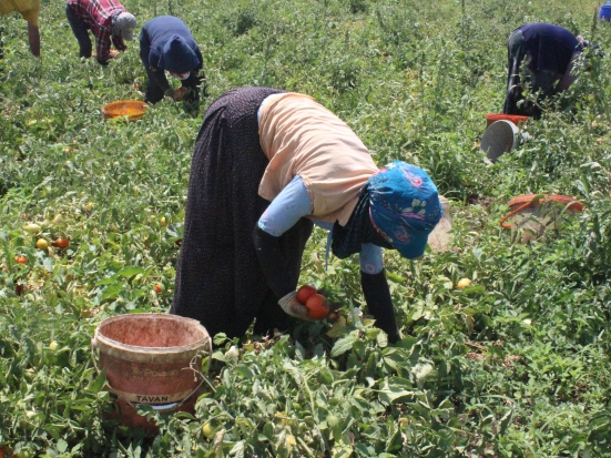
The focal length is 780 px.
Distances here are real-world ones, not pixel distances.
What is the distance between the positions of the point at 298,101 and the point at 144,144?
2839 millimetres

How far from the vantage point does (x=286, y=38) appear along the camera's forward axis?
873 centimetres

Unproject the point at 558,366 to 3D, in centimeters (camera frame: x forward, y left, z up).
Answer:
(313, -101, -55)

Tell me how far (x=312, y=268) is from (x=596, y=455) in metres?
1.60

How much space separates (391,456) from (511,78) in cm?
425

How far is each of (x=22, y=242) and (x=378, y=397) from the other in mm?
2159

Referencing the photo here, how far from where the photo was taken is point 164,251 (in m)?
4.05

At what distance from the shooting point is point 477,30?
349 inches

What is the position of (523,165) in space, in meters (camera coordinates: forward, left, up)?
(5.26, -1.47, 0.42)

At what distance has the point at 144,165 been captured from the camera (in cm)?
493

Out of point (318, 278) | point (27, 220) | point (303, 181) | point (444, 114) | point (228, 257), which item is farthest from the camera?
point (444, 114)

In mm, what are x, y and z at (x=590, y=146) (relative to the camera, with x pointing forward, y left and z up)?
(4729, -1720, 495)

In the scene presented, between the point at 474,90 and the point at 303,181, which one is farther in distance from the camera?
the point at 474,90

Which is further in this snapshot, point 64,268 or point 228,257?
point 64,268

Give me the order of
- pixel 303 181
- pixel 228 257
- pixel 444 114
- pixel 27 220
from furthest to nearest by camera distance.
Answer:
1. pixel 444 114
2. pixel 27 220
3. pixel 228 257
4. pixel 303 181

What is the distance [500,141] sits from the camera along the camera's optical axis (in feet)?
18.7

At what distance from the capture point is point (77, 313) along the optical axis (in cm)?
343

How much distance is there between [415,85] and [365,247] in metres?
4.46

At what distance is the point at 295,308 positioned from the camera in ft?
8.87

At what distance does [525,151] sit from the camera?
5206mm

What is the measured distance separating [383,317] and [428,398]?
1.15 feet

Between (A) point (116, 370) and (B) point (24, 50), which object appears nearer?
(A) point (116, 370)

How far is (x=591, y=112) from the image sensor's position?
17.5 feet
